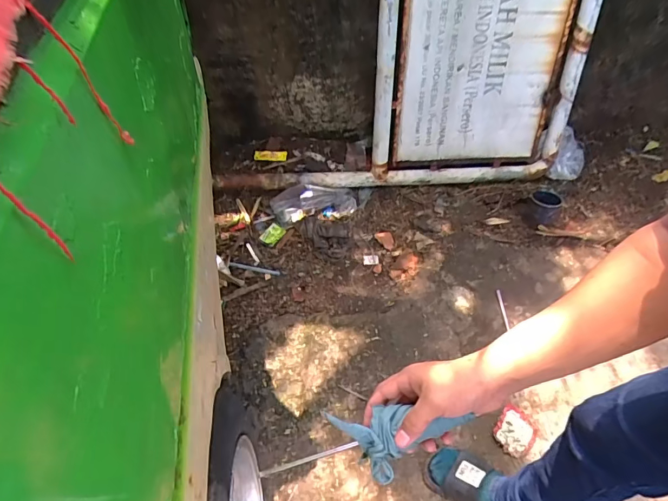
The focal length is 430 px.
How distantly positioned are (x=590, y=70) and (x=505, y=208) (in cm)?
59.1

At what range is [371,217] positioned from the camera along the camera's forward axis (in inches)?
57.99

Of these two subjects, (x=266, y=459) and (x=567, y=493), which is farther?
(x=266, y=459)

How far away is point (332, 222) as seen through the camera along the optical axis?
1471 millimetres

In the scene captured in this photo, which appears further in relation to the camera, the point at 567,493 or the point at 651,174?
the point at 651,174

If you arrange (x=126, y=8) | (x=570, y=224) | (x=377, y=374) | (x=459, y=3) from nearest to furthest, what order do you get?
(x=126, y=8) < (x=377, y=374) < (x=459, y=3) < (x=570, y=224)

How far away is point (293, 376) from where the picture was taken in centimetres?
112.5

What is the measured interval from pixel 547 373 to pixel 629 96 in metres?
1.682

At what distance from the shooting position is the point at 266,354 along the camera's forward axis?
1172 millimetres

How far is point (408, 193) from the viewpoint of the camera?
152.6cm

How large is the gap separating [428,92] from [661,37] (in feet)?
2.819

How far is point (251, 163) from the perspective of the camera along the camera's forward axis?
1593 millimetres

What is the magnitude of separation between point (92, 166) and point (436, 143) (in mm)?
1281

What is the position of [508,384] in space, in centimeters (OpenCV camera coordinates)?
(16.7, 12.8, 40.9)

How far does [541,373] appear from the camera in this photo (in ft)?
1.334

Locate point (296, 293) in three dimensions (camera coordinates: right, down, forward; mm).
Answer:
(-113, 131, 1307)

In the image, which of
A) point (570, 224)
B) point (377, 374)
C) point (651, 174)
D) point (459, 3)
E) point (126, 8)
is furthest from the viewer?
point (651, 174)

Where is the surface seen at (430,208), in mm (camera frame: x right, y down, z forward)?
(335, -145, 1484)

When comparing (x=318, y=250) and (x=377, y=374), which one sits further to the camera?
(x=318, y=250)

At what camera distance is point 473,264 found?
1.334 meters

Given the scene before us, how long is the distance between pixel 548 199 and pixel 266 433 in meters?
1.116

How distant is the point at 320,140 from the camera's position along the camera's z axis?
1650mm

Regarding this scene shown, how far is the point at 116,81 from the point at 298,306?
2.868ft
